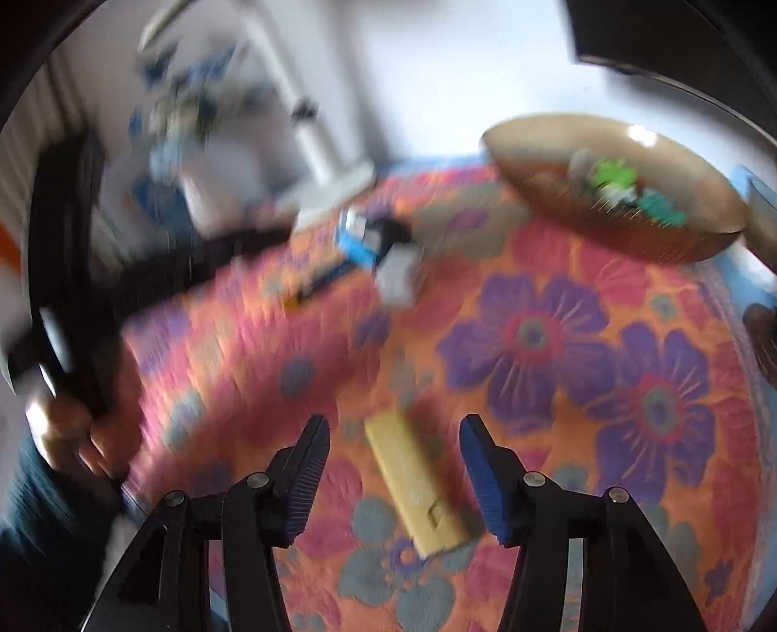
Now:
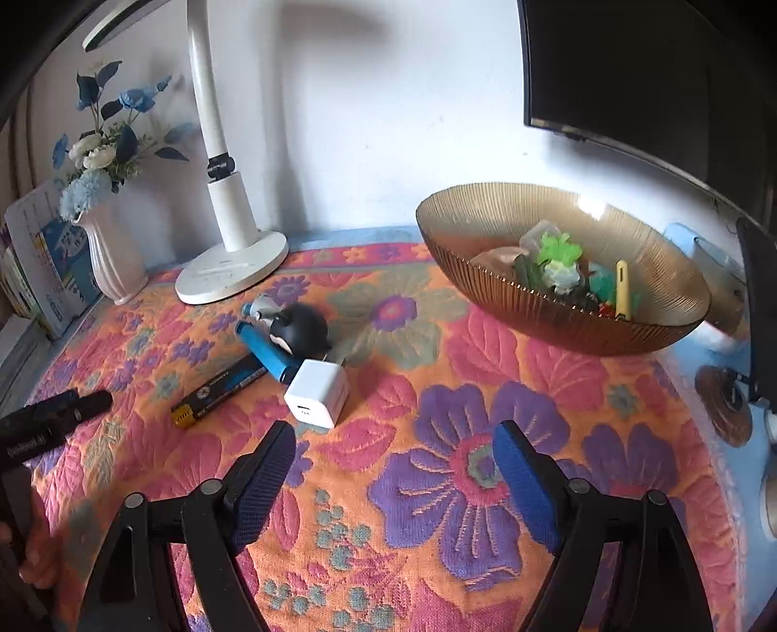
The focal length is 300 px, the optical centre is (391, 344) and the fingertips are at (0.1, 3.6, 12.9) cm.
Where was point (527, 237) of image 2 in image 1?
[583, 161]
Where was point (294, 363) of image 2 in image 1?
[381, 262]
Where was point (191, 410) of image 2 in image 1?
[297, 299]
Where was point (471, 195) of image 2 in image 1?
[533, 124]
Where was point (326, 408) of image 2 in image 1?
[405, 286]
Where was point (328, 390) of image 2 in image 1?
[408, 279]
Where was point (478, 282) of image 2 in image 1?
[538, 197]
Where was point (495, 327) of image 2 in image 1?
[553, 234]
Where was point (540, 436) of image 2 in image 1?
[581, 316]
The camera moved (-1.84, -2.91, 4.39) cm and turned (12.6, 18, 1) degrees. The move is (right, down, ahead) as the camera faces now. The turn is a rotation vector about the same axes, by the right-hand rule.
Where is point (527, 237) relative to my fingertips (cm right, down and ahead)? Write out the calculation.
In image 1: (583, 161)
Lens distortion: too large to triangulate
Depth by eye: about 27.0 cm
Right of the camera: about 13.8 cm
Down from the camera: about -10.8 cm
Offset = (right, down, depth) - fingertips = (13.8, -10.8, 27.0) - (0.1, 3.6, 12.9) = (13.7, -14.4, 14.1) cm
If I closed now, would that point be between the fingertips? no
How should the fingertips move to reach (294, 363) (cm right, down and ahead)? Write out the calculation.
In image 1: (381, 262)
Lens distortion: too large to triangulate
Depth by eye: about 17.8 cm
Right of the camera: about -6.0 cm
Down from the camera: about 1.2 cm
Offset = (right, down, depth) - fingertips = (-6.0, 1.2, 17.8) - (0.1, 3.6, 12.9) = (-6.1, -2.4, 4.9) cm
If I closed now, would that point be between the fingertips? no
